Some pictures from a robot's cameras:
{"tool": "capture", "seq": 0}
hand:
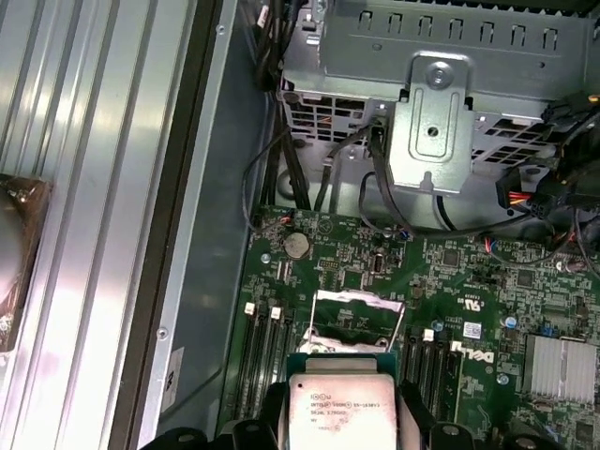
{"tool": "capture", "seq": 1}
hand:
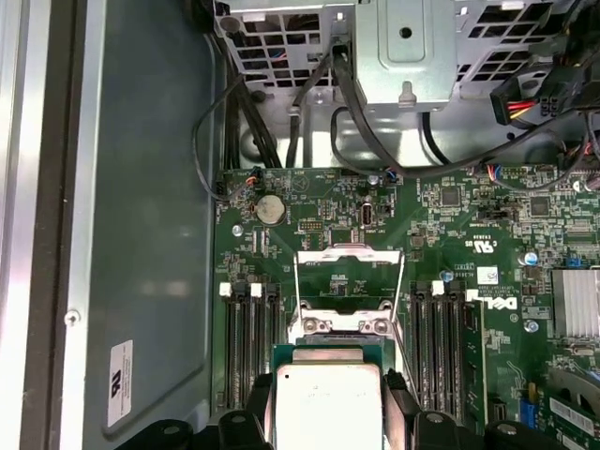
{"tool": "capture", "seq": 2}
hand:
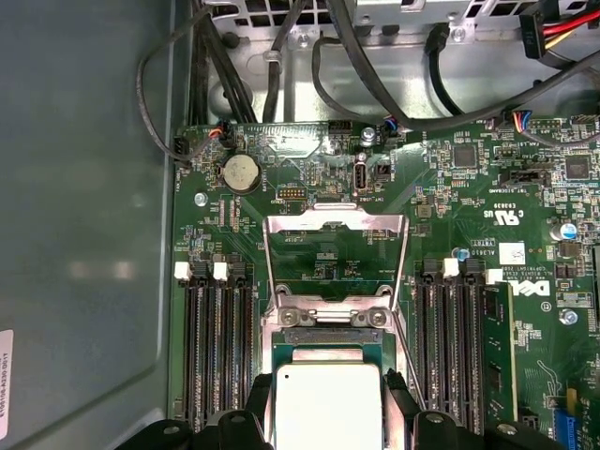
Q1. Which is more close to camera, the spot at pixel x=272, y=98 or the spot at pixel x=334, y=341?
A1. spot at pixel x=334, y=341

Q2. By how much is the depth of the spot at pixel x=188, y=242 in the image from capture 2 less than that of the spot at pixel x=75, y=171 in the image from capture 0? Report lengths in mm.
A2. 134

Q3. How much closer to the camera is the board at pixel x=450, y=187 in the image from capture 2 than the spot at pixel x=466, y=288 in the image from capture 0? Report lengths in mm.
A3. 93

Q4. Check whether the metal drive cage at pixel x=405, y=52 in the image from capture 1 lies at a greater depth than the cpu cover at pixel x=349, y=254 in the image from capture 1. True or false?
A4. False

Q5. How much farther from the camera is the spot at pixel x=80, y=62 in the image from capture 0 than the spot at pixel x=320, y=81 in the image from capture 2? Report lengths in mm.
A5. 134

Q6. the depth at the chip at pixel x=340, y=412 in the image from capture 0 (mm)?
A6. 147

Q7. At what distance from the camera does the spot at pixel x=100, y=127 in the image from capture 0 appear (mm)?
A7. 347

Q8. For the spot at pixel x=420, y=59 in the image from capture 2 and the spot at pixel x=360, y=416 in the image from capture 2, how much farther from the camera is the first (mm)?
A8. 78

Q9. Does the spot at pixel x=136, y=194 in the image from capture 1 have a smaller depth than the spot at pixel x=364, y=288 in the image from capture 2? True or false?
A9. True

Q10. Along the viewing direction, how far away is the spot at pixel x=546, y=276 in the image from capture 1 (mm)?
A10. 242

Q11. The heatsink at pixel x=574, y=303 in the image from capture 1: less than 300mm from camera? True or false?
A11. True

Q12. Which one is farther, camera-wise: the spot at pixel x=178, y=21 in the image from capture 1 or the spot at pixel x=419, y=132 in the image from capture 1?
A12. spot at pixel x=419, y=132 in the image from capture 1

